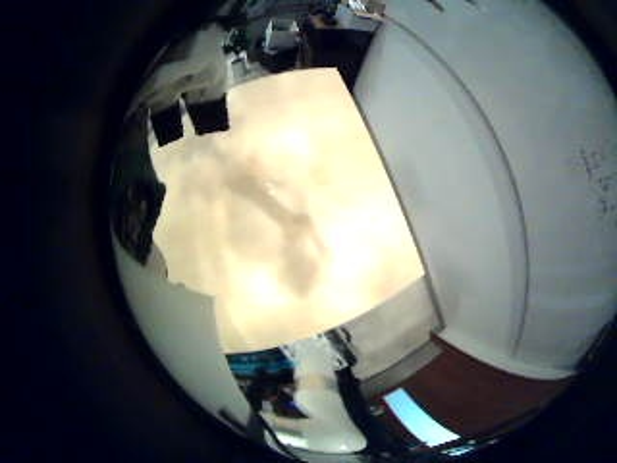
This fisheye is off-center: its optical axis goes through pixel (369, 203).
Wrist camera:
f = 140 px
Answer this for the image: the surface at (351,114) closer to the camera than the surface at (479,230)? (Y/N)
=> Y
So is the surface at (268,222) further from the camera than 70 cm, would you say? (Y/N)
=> N
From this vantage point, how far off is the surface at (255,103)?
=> 28.9 cm
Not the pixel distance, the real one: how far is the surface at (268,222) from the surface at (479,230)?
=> 84.1 cm
